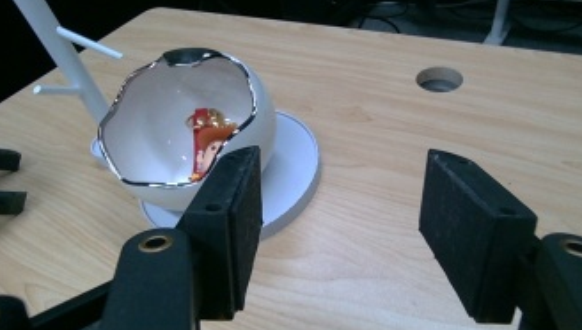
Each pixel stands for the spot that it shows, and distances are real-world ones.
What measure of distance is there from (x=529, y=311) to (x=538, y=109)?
355mm

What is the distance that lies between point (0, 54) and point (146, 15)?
18.89 inches

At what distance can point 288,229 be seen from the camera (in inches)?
12.36

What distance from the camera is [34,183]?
416mm

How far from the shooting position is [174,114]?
366 millimetres

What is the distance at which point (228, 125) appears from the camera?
367 millimetres

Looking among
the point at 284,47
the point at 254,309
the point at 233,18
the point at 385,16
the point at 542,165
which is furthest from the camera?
the point at 385,16

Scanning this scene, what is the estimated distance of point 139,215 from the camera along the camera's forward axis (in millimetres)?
356

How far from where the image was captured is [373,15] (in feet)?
6.347

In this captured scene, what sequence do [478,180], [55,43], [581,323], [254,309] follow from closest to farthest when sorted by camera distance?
1. [581,323]
2. [478,180]
3. [254,309]
4. [55,43]

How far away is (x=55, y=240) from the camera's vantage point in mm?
354

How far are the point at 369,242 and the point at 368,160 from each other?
0.288ft

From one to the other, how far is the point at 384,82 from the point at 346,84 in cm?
4.2

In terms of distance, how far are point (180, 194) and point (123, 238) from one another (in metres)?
0.103

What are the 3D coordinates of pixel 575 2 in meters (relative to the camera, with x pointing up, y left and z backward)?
(0.756, -1.325, -1.713)

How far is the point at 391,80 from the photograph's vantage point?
431 mm

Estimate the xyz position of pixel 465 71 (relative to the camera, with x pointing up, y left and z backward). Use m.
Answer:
(0.103, -0.194, -0.417)

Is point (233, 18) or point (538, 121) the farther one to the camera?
point (233, 18)

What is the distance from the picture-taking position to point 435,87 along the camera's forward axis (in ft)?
1.415

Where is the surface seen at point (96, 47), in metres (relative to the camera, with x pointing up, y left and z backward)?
(0.102, 0.167, -0.340)

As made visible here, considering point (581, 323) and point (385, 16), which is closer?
point (581, 323)

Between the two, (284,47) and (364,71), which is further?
(284,47)

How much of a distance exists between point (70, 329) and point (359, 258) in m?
0.238
